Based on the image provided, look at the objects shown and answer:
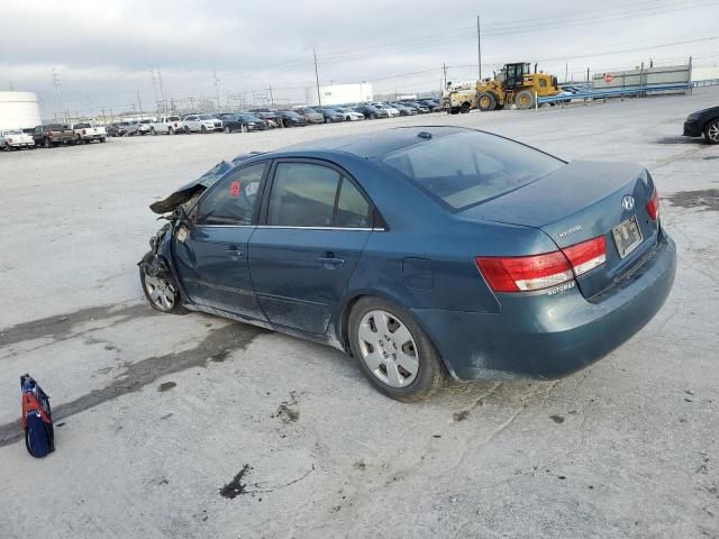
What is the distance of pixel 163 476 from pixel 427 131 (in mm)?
2793

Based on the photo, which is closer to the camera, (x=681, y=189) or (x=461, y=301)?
(x=461, y=301)

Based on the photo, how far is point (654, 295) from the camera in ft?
10.8

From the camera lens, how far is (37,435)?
129 inches

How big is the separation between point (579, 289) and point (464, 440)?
970mm

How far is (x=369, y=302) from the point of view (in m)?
3.46

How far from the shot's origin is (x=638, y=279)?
3.25 m

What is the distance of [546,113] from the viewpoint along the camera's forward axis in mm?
33281

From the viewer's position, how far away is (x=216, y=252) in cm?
455

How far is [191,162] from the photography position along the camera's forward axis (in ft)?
67.2

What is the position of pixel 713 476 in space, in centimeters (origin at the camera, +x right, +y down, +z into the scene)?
(155, 91, 264)

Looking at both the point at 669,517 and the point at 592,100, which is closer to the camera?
the point at 669,517

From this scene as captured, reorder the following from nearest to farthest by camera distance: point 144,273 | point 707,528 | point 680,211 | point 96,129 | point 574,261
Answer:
point 707,528
point 574,261
point 144,273
point 680,211
point 96,129

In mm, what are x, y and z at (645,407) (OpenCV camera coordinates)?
(1541, 742, 3248)

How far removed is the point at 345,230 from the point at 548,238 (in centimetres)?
123

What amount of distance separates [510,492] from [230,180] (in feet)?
9.90

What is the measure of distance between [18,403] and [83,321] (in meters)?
1.61

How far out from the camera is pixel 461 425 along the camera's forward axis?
10.8ft

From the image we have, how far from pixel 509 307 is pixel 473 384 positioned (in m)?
0.97

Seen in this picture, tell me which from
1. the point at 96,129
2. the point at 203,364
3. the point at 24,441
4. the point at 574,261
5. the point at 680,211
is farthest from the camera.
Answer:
the point at 96,129

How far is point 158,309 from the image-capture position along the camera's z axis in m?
5.64

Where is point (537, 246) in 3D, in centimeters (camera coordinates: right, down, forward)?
(84, -11, 283)

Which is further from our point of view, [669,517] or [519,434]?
[519,434]
